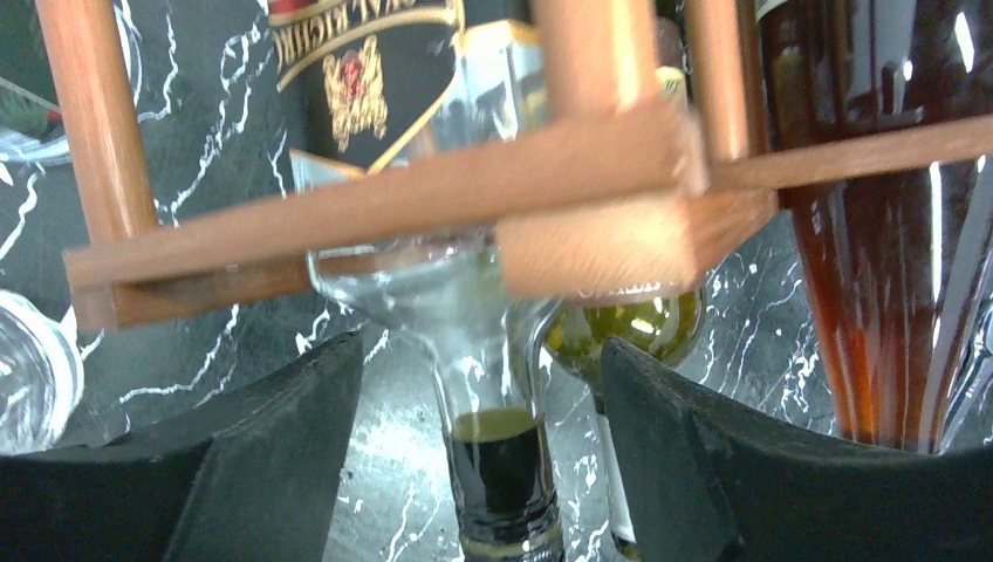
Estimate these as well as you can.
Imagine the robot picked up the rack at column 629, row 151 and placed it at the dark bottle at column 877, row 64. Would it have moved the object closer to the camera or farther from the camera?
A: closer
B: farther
B: farther
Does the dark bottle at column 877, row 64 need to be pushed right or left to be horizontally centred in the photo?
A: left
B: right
A: left
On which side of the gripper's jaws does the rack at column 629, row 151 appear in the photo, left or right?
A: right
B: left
A: right
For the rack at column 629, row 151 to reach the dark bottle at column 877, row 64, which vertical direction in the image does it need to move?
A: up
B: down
A: up
